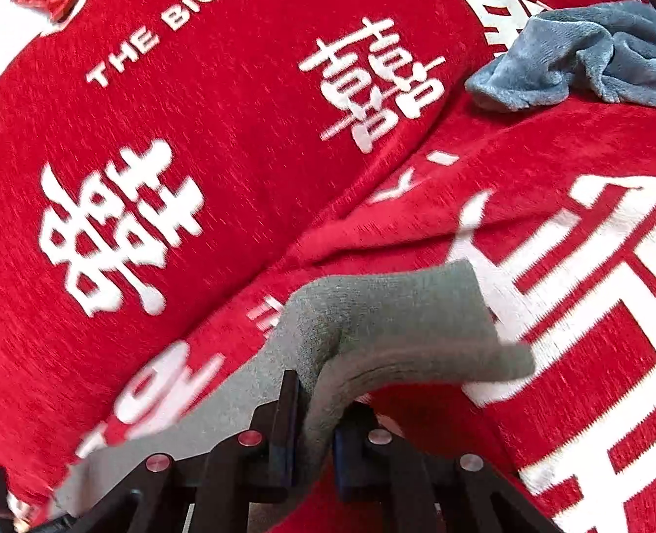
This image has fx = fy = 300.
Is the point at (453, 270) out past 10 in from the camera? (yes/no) No
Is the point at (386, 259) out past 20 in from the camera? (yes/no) No
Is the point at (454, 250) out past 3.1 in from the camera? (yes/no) Yes
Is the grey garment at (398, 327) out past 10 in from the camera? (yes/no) No
